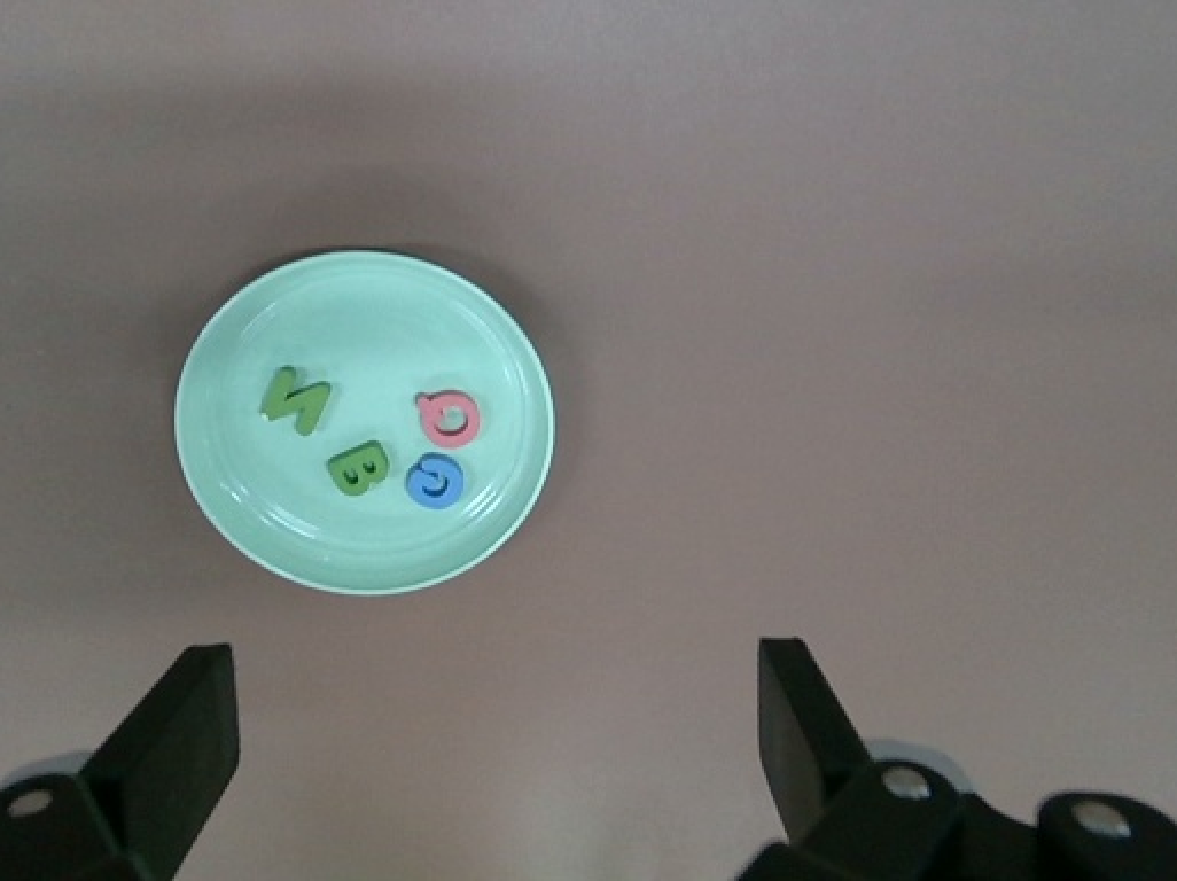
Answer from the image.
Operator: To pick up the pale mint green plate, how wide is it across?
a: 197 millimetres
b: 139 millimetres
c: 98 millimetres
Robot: a
